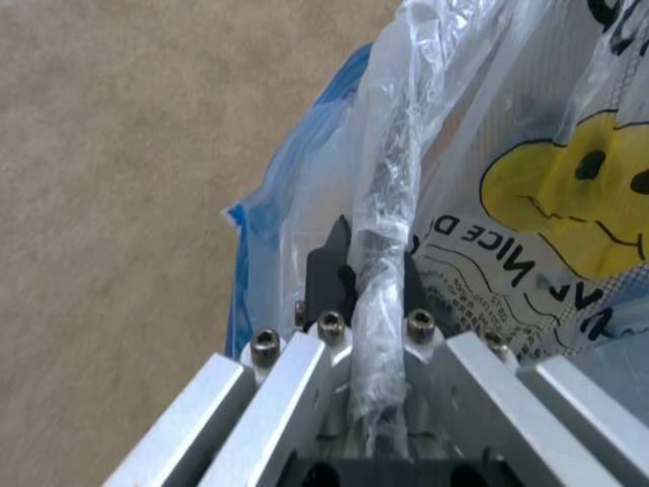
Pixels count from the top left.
The spot at pixel (265, 157) is further than the spot at pixel (581, 436) by how much in metres? A rough figure will do. Answer in JSON. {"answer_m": 0.53}
distance from camera to the trash bin near (540, 170) in metres? A rough figure will do. Answer in JSON. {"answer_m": 0.18}
Give me the direct distance from the trash bin near (540, 170) to the spot at pixel (374, 192). Measure in metres. A rough figure will do. Answer in JSON. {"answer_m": 0.13}
Depth comparison between the spot at pixel (401, 189) and the spot at pixel (278, 84): which is farther? Answer in JSON. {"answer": "spot at pixel (278, 84)"}
Which has the lower depth value, the spot at pixel (170, 308) or the spot at pixel (374, 192)? Answer in JSON. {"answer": "spot at pixel (374, 192)"}
